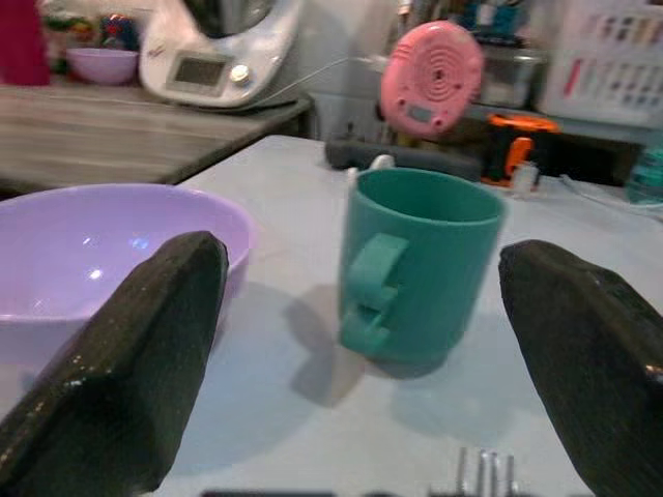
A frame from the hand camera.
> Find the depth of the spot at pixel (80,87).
87 cm.
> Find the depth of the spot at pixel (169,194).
26 cm.
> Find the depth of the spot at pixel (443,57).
55 cm.
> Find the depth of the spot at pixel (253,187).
45 cm.
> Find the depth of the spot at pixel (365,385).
21 cm.
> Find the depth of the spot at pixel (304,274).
30 cm.
